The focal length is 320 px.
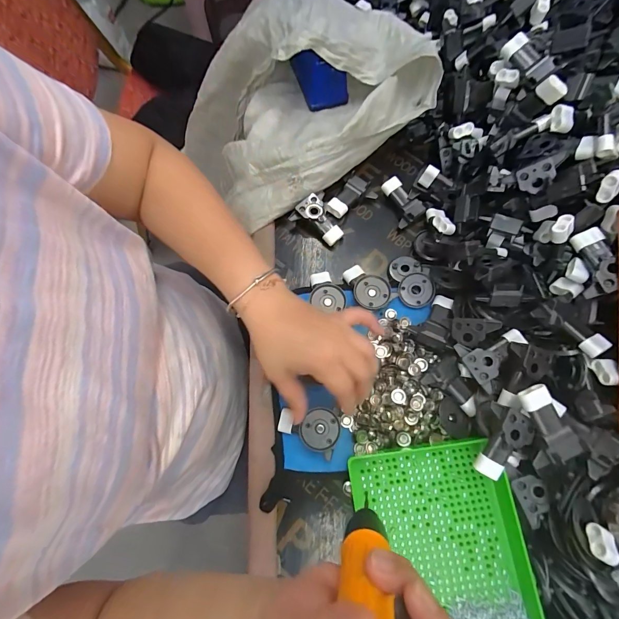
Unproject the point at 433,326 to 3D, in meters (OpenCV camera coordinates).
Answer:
(0.141, 0.020, 0.362)

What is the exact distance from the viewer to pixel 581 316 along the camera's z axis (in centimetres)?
32.0

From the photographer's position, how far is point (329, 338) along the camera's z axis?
281 millimetres

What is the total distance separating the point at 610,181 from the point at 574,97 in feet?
0.433

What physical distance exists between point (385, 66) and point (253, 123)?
0.655 feet

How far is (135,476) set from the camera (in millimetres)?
280

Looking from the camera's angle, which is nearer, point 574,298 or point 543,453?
point 543,453

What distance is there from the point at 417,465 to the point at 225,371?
9.48 inches

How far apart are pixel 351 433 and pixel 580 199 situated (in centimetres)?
33.7

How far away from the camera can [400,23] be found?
1.483 ft

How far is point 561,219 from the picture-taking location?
0.319 meters

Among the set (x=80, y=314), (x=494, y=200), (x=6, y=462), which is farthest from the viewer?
(x=494, y=200)

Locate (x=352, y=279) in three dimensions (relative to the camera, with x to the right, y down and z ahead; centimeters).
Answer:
(5.5, -3.7, 40.1)

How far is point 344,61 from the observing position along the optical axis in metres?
0.437

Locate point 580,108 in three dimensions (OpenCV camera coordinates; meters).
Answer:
(0.284, -0.210, 0.336)

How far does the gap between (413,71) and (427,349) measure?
361 millimetres

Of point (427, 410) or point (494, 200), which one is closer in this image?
point (427, 410)

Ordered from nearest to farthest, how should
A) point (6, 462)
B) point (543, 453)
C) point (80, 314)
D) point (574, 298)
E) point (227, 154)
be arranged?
point (6, 462) → point (80, 314) → point (543, 453) → point (574, 298) → point (227, 154)

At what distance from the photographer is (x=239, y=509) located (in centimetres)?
53.2

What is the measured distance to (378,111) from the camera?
44.5cm

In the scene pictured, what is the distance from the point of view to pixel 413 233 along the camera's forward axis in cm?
43.3

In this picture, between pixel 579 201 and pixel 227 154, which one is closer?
pixel 579 201

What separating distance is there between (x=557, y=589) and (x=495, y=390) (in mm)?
169
